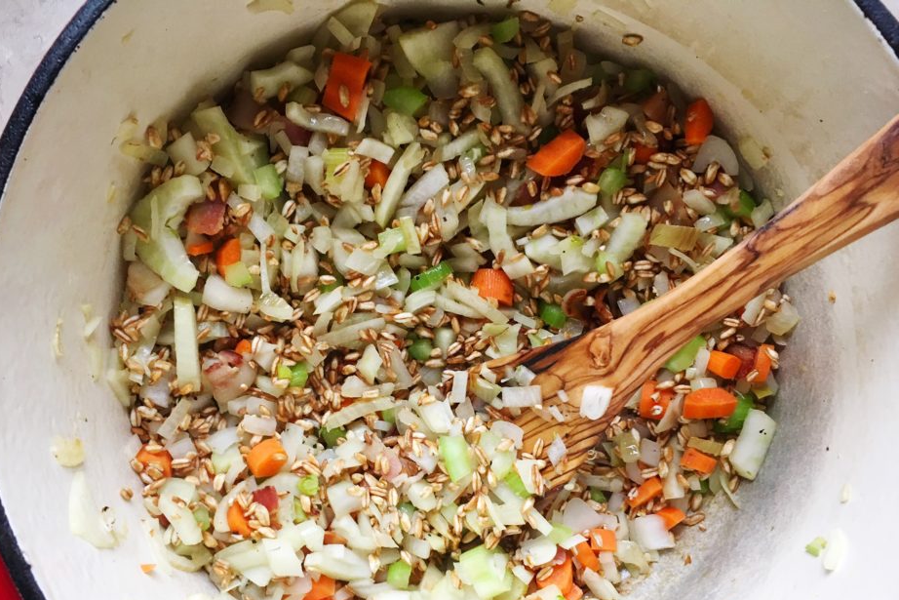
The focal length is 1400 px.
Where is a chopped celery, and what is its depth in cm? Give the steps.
Location: (166, 236)
Edges: (168, 180), (168, 283)
Span in pixels = 283 - 180 = 103 px
Physical span ≈ 3.0 cm
Depth = focal length × physical span / span in pixels = 1400 × 3.0 / 103 = 40.8 cm
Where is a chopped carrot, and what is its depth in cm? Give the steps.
Location: (346, 84)
Edges: (341, 115), (351, 55)
Span in pixels = √((351 - 341)² + (115 - 55)²) = 61 px
Physical span ≈ 1.8 cm
Depth = focal length × physical span / span in pixels = 1400 × 1.8 / 61 = 41.3 cm
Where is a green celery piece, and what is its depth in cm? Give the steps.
Location: (231, 147)
Edges: (200, 109), (253, 180)
Span in pixels = √((253 - 200)² + (180 - 109)²) = 89 px
Physical span ≈ 2.6 cm
Depth = focal length × physical span / span in pixels = 1400 × 2.6 / 89 = 40.9 cm
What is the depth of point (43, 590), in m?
0.352
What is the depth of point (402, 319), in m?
0.421
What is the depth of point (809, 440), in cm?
40.8
